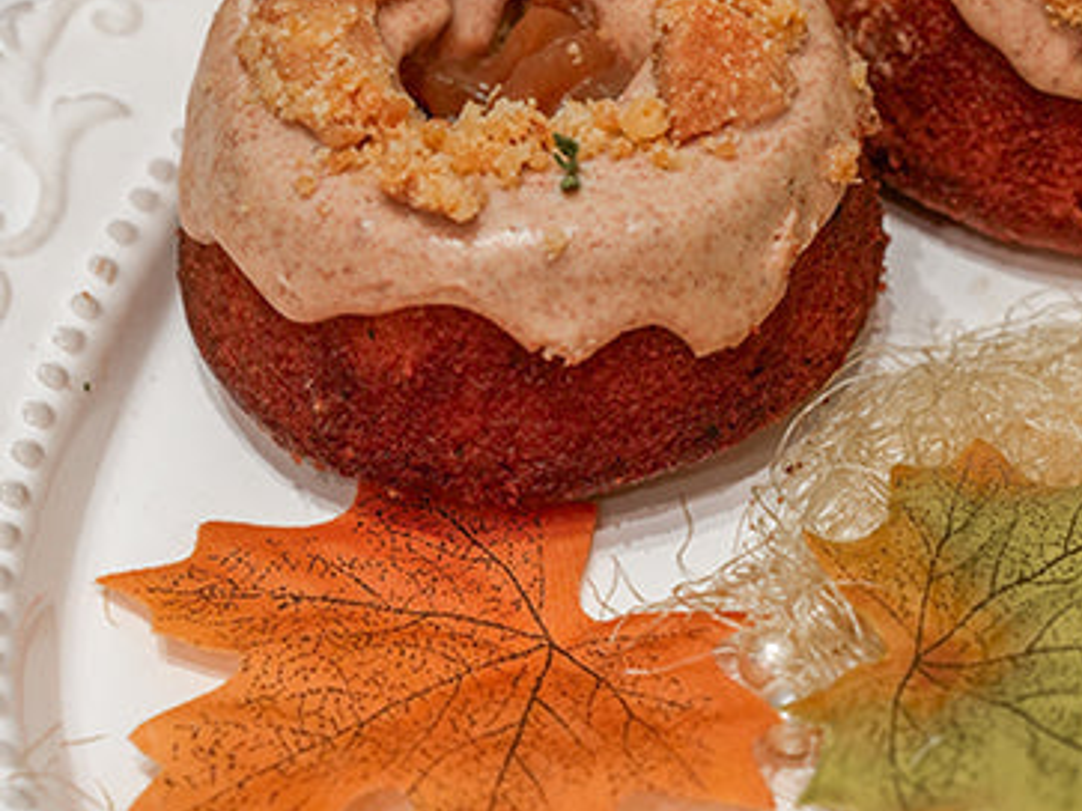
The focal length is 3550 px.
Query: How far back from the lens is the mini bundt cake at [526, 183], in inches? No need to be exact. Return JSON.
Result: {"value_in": 16}
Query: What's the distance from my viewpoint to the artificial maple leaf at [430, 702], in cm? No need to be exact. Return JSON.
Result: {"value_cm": 41}
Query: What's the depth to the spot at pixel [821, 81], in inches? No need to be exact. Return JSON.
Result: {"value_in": 17}
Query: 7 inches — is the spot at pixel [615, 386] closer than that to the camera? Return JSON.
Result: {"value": false}
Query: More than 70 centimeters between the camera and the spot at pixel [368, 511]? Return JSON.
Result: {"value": false}
